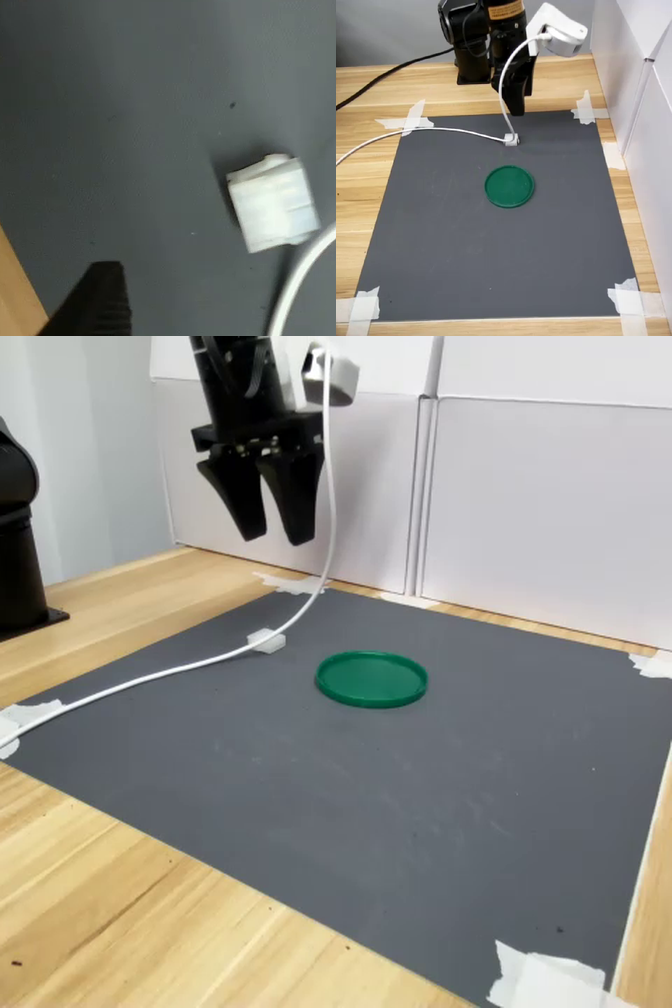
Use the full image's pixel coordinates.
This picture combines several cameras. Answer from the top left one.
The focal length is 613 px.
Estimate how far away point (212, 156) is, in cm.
19.5
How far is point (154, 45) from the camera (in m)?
0.183
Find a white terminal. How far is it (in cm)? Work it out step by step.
Pixel: (271, 203)
Endpoints: (259, 159), (283, 245)
Size in pixels = √((283 − 259)² + (245 − 159)²) = 89 px
Real size ≈ 2.9 cm
Distance = focal length × real size / size in pixels = 613 × 2.9 / 89 = 20.0 cm
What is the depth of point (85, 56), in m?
0.182
